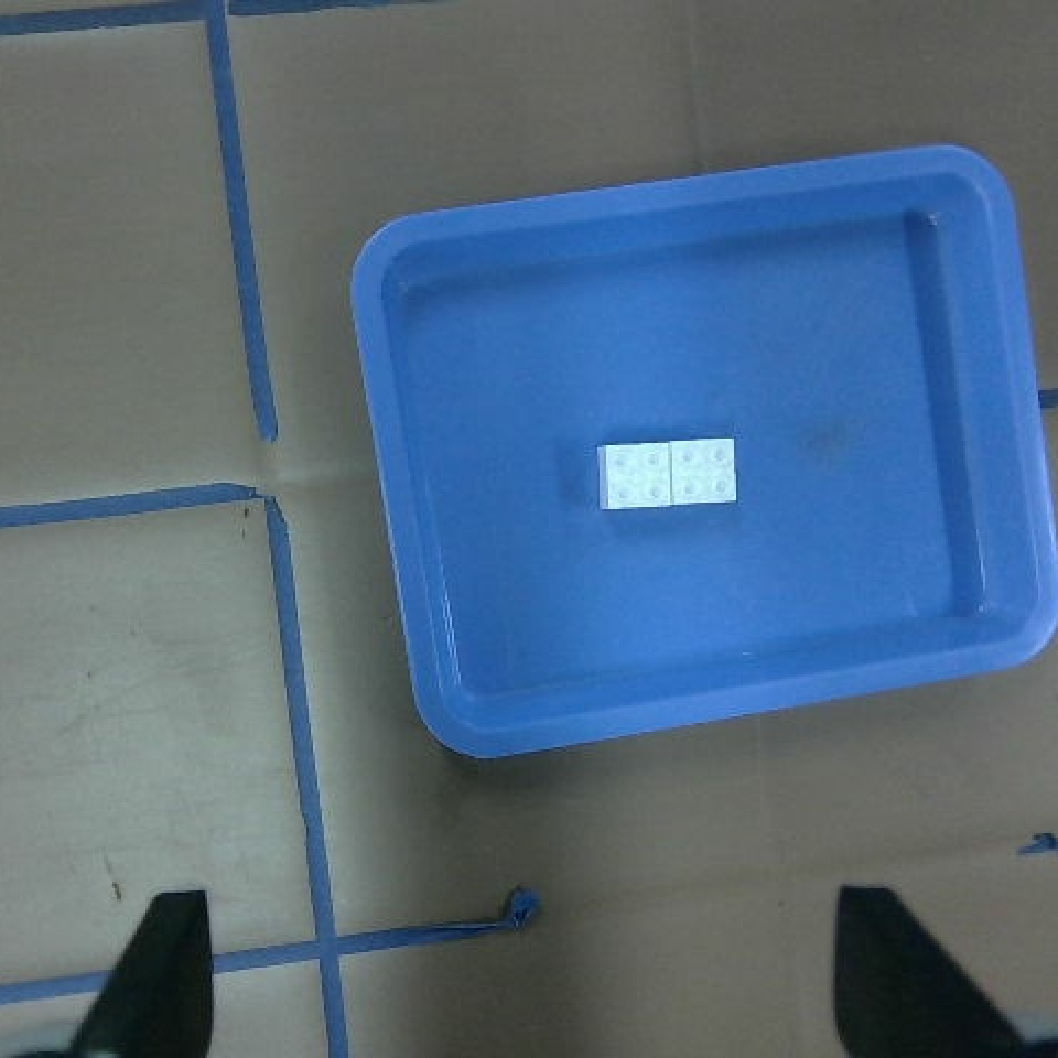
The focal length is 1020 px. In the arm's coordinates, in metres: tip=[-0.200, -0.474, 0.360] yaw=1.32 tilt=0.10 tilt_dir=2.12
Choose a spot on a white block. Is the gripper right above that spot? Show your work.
White block: at (635, 474)
Going straight down, the gripper lands at: (427, 628)
Offset right in the image ≈ 0.106 m
Offset up in the image ≈ 0.074 m
Image right, in the arm's axes = (cos(yaw), sin(yaw)) = (cos(1.32), sin(1.32)) = (0.248, 0.969)
Image up, in the arm's axes = (-sin(yaw), cos(yaw)) = (-0.969, 0.248)
Move = offset right × image right + offset up × image up = 0.106 × (0.248, 0.969) + 0.074 × (-0.969, 0.248) = (-0.045, 0.121) m
Goal = tip + move = (-0.200, -0.474) + (-0.045, 0.121) = (-0.245, -0.353) m
Distance to move = √((-0.045)² + 0.121²) = 0.129 m
Lined up (within 0.02 m)? 0.129 ≥ 0.02, so no
